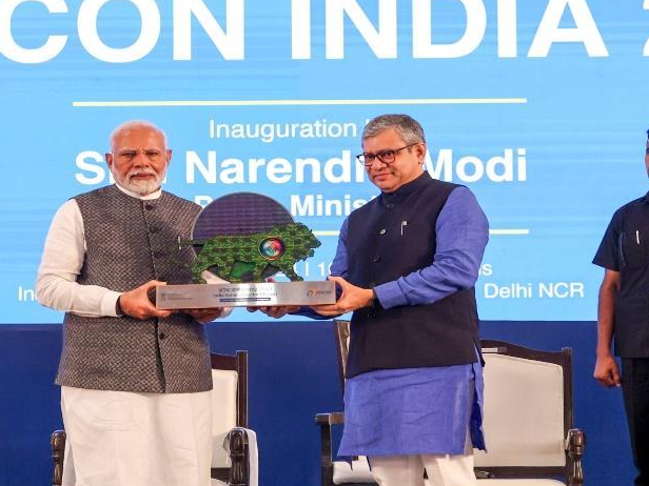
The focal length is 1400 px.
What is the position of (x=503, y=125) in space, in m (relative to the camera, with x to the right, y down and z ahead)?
(0.64, -0.42, 5.06)

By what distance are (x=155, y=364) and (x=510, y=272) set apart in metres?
2.15

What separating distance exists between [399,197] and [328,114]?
1716mm

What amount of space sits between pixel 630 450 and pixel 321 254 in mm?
1424

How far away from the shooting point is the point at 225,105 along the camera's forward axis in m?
5.04

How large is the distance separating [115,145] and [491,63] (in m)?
2.13

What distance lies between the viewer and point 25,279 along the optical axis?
5.06 metres

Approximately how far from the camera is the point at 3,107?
507 centimetres

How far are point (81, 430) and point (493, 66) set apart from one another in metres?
2.46

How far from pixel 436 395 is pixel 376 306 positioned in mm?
248

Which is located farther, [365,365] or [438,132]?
[438,132]

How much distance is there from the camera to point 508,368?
4427 mm

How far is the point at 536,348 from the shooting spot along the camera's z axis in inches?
199

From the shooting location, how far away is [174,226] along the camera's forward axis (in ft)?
10.8

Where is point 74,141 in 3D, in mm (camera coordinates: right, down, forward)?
(-911, -370, 5056)

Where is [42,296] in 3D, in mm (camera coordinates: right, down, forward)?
(-651, 123, 3205)

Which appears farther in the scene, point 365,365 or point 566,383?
point 566,383

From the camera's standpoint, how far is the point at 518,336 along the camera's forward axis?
507 cm

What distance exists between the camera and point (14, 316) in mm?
5079

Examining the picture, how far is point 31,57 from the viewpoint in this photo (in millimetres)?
5082

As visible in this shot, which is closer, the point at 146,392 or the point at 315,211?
the point at 146,392
